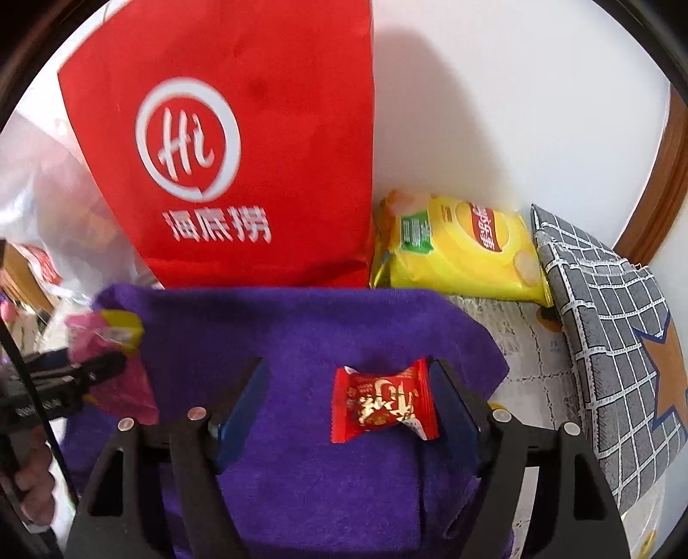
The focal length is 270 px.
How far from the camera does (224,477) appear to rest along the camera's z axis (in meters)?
0.137

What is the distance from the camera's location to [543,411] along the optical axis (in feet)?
0.514

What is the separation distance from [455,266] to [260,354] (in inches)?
6.78

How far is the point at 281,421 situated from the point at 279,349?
57 millimetres

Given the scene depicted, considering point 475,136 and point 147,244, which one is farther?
point 475,136

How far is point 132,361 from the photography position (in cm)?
16.1

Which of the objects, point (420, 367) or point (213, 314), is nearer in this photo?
point (420, 367)

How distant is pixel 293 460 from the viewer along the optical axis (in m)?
0.149

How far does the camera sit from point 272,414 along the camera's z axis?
0.170 meters

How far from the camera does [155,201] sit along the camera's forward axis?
0.151 metres

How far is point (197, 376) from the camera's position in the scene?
0.608 feet

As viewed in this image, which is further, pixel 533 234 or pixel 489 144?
pixel 533 234

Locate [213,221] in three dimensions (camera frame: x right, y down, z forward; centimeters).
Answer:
(-9.4, -4.9, 16.4)

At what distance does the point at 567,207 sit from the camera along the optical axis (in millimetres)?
254

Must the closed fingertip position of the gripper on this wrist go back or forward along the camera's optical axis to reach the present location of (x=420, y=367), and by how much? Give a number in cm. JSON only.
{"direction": "forward", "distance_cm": 3.2}

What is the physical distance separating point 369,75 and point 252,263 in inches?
6.03

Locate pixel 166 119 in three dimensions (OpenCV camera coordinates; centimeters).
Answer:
(-10.6, -10.0, 10.2)

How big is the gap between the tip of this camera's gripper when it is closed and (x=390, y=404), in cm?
4.1

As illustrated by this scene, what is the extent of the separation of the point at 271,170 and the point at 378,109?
143 millimetres

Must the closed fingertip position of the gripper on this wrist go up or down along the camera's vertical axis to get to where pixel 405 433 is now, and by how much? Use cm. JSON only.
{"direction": "down", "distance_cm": 5.6}

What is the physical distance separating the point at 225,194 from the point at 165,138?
0.190ft

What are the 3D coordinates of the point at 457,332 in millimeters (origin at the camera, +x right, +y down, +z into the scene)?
(76, 28, 174)

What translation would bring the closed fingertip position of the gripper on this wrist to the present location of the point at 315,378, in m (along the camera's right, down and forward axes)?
(-0.026, 0.026, 0.057)

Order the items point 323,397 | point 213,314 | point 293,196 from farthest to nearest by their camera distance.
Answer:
point 213,314
point 323,397
point 293,196

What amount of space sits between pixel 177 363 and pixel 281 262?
5.14 inches

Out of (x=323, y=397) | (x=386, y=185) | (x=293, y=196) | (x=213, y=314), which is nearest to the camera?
(x=293, y=196)

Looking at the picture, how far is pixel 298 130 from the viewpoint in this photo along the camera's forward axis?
0.112m
